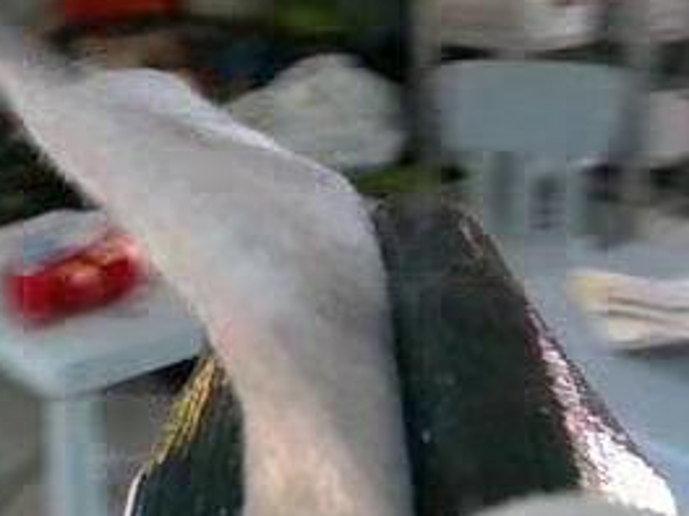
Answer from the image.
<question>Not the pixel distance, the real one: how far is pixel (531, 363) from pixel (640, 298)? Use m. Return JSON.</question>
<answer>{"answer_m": 0.606}</answer>
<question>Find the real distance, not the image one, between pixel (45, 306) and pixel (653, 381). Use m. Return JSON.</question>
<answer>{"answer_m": 0.913}</answer>
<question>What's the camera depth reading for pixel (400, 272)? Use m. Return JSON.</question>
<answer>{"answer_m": 0.076}</answer>
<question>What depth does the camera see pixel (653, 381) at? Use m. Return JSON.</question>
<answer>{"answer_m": 0.584}</answer>
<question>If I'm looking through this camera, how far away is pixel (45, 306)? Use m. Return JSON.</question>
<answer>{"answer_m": 1.322}</answer>
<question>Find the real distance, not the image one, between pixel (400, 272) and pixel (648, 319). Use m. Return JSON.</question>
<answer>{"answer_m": 0.578}</answer>
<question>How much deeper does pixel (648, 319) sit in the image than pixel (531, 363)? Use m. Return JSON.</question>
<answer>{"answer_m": 0.554}</answer>
